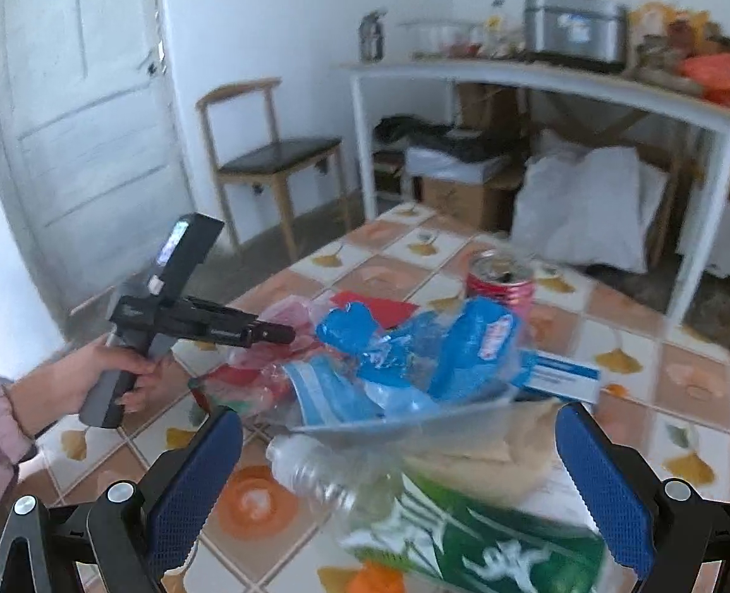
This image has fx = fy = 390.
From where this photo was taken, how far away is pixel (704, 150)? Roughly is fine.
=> 49 inches.
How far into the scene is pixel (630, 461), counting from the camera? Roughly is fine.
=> 3 inches.
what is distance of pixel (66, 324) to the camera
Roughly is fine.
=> 56 inches.
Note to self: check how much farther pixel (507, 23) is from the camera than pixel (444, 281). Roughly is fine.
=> 26 inches.
